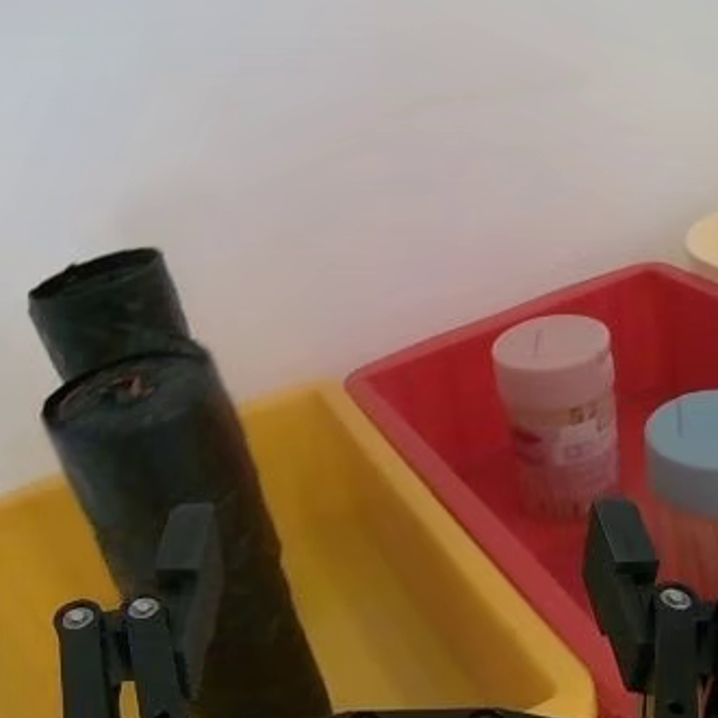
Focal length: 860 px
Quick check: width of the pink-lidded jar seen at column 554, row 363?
0.047 meters.
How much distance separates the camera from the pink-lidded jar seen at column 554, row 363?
0.372 meters.
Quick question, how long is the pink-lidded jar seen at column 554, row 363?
0.095 meters.
